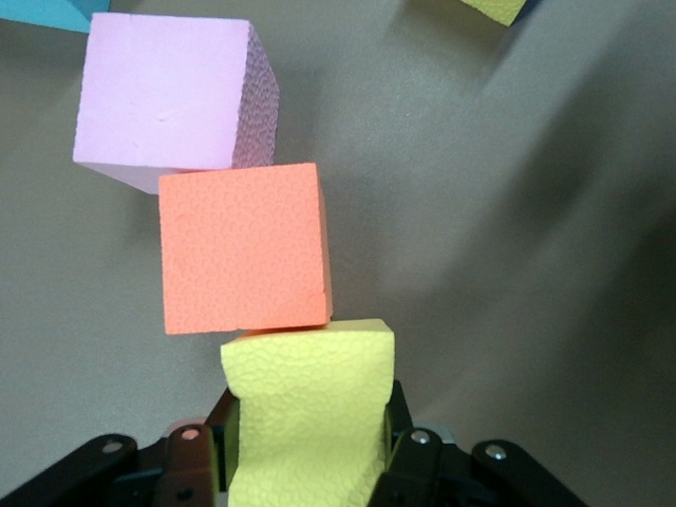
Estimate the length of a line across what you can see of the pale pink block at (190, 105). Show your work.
Real span: about 8.3 cm
Edge pixels: (80, 100), (277, 110)
Apparent span = sqrt((277 - 80)^2 + (110 - 100)^2) = 197 px
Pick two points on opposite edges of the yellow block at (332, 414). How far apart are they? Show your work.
Real span: about 4.8 cm
Edge pixels: (240, 419), (383, 412)
Apparent span = sqrt((383 - 240)^2 + (419 - 412)^2) = 143 px
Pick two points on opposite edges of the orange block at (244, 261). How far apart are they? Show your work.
Real span: about 5.6 cm
Edge pixels: (239, 169), (249, 329)
Apparent span = sqrt((249 - 239)^2 + (329 - 169)^2) = 160 px
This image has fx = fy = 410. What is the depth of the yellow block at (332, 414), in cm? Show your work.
Distance from the camera = focal length * real span / apparent span = 410 * 4.8 / 143 = 13.8 cm
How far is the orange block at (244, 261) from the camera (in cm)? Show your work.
Distance from the camera = focal length * real span / apparent span = 410 * 5.6 / 160 = 14.3 cm
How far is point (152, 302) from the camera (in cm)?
21.1
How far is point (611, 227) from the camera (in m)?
0.206
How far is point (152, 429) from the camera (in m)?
0.207
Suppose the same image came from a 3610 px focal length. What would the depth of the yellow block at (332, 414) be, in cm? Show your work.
Distance from the camera = focal length * real span / apparent span = 3610 * 4.8 / 143 = 121.2 cm
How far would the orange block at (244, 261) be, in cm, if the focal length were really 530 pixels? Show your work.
Distance from the camera = focal length * real span / apparent span = 530 * 5.6 / 160 = 18.6 cm
